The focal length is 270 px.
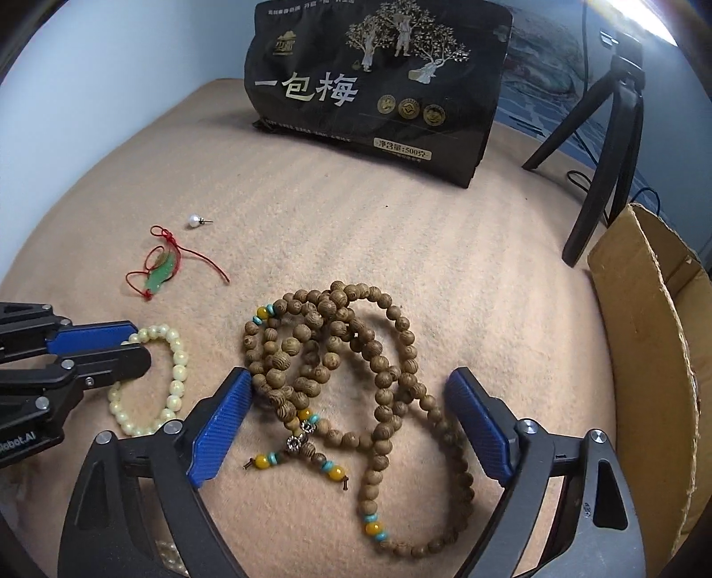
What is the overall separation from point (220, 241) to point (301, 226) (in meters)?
0.05

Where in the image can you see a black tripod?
(610, 133)

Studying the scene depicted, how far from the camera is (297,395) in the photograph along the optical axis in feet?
0.32

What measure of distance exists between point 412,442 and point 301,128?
25.2 centimetres

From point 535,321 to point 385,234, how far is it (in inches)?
3.90

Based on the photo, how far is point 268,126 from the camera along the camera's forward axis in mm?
236

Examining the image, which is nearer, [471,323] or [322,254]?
[471,323]

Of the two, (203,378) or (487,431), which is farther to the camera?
(203,378)

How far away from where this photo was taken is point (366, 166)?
197mm

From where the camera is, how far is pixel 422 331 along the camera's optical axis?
122mm

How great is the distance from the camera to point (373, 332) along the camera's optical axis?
4.35 inches

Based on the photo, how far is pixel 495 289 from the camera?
135 mm

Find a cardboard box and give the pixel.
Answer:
(645, 347)

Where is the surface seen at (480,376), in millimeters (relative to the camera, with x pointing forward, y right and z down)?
(109, 58, 36)

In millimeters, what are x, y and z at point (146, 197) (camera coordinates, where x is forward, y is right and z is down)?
(185, -184, -89)

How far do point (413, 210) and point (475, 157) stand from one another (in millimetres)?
66

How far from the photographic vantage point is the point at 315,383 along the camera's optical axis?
10.1 centimetres

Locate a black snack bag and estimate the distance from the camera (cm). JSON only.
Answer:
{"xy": [378, 75], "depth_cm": 15.8}

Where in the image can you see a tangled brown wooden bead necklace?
(338, 355)

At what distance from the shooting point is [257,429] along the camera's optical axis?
97 millimetres
